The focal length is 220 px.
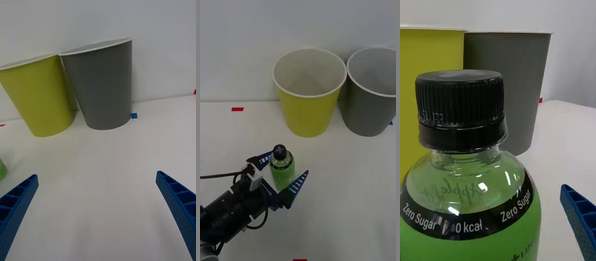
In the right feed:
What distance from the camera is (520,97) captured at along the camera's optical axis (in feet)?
1.246

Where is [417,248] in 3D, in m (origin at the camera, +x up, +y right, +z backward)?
(-0.042, -0.028, -0.074)

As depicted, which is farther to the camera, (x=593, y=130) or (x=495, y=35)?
(x=593, y=130)

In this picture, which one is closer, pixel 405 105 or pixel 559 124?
pixel 405 105

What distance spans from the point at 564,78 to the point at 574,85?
118mm

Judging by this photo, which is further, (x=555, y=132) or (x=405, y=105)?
(x=555, y=132)

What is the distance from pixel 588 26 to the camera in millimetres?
890

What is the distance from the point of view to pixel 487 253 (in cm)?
7.3

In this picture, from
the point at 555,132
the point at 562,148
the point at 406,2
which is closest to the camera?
the point at 406,2

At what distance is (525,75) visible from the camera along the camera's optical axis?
0.361 m

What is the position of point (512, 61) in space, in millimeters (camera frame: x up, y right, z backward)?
(108, 23, -335)

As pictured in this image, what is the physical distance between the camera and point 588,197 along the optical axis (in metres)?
0.324

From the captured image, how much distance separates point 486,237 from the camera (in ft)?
0.241

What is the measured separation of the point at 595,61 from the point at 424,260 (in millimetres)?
1163

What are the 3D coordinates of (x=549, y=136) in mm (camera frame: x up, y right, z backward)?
(-15, 125, -520)

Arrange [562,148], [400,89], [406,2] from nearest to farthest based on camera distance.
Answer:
[400,89] → [406,2] → [562,148]

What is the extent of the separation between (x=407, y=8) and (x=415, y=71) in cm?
23.6

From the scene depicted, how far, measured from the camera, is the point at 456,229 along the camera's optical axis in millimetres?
72

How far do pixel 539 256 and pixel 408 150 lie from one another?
188mm

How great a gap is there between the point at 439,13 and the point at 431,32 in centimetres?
25.5

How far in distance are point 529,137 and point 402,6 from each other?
334 millimetres

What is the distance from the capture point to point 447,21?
16.99 inches

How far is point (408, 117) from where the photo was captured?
0.225 m
